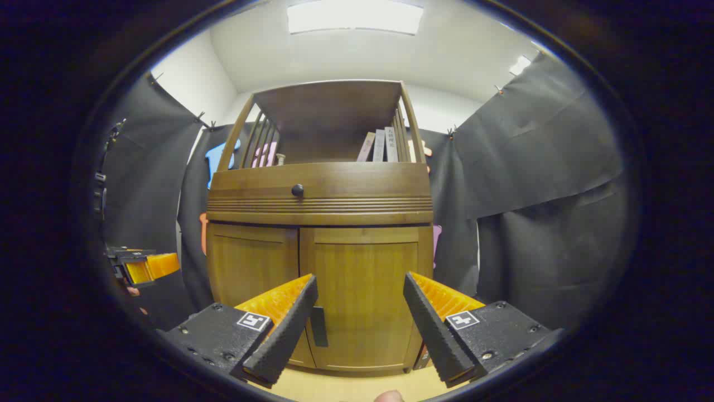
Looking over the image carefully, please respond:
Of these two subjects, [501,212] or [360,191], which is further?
[501,212]

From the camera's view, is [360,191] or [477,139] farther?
[477,139]

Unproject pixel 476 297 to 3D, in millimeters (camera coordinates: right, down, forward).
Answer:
(756, 669, 811)

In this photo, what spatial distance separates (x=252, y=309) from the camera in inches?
2.99

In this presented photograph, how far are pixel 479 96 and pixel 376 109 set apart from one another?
245.8cm

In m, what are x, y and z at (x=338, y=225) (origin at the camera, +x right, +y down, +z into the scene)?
(-0.036, 0.044, 0.341)

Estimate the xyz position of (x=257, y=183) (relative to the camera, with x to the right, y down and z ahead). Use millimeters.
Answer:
(-221, -55, 349)

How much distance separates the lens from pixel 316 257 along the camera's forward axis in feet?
1.07

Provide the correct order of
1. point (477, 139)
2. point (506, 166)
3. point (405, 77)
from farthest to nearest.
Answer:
1. point (405, 77)
2. point (477, 139)
3. point (506, 166)

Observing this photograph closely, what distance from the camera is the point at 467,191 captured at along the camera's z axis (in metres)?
0.99

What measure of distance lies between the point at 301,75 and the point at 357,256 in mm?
2343

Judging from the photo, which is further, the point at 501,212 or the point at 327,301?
the point at 501,212

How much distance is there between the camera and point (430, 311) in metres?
0.08

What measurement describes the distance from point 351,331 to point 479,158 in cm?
110.9

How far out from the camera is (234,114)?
1.38 metres

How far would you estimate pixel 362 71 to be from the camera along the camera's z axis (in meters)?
1.56

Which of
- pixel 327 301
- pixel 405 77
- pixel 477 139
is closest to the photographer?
pixel 327 301

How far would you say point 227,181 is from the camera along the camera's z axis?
0.35m

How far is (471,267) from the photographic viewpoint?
0.91 m

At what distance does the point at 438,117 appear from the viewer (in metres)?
1.57

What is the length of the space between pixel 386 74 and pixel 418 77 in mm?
430

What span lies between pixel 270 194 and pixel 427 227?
0.33 meters

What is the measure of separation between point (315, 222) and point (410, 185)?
0.21 metres
